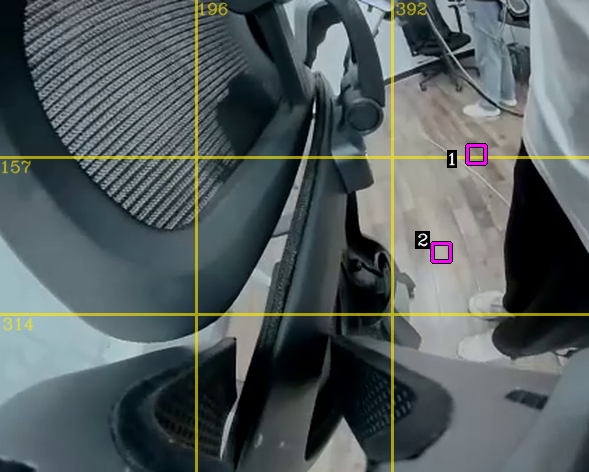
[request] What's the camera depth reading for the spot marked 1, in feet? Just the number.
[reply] 3.3
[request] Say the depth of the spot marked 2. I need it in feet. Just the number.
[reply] 2.9
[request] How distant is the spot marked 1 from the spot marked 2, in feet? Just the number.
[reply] 2.4
